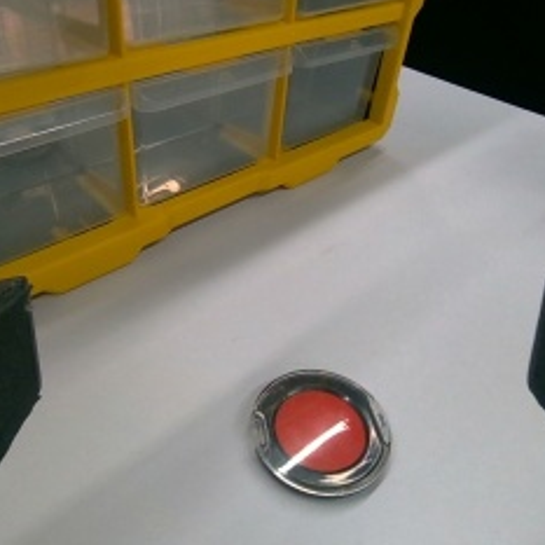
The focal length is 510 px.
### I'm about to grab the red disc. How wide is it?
3.9 cm

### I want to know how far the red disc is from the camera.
22.5 cm

